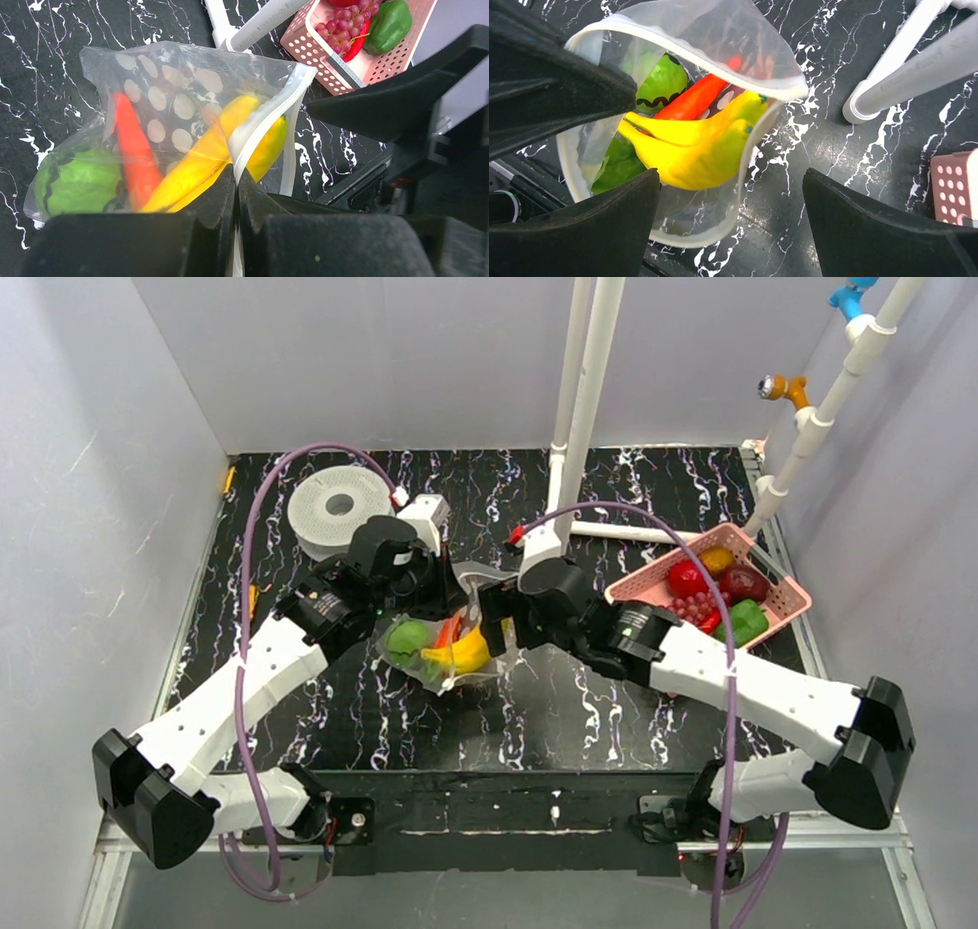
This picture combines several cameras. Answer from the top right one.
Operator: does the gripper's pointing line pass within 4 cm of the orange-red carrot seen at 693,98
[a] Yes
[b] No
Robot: b
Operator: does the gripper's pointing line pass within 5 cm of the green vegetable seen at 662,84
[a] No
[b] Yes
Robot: a
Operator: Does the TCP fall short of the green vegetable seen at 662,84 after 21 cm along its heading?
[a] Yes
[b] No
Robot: b
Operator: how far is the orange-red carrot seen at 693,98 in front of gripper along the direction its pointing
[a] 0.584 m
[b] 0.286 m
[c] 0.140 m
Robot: c
